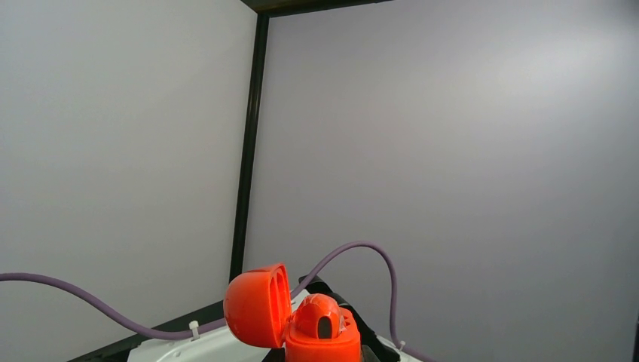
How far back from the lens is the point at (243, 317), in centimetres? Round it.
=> 9 cm
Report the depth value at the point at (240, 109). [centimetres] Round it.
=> 106 cm
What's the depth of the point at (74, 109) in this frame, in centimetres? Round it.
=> 64 cm
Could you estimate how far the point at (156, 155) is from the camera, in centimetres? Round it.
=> 81 cm
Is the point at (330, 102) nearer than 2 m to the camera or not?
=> yes
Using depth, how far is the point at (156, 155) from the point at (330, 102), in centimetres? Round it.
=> 50 cm
